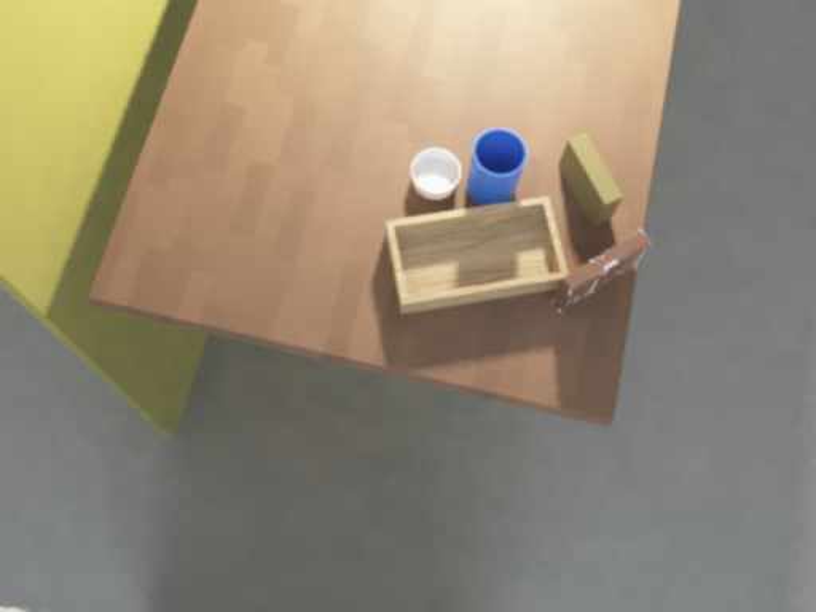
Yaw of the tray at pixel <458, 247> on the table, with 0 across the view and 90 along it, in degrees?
10 deg
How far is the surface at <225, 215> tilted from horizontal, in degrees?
0 deg
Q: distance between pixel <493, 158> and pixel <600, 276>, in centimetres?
21.1cm
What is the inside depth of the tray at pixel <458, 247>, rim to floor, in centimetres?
2.7cm
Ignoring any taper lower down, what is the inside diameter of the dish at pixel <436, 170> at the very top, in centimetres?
5.7cm
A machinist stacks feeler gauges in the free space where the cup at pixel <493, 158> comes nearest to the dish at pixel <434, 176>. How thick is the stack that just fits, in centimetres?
0.9cm
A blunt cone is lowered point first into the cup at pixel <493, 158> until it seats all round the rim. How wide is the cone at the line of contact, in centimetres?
5.8cm
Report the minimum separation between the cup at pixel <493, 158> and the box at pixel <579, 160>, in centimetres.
5.9cm
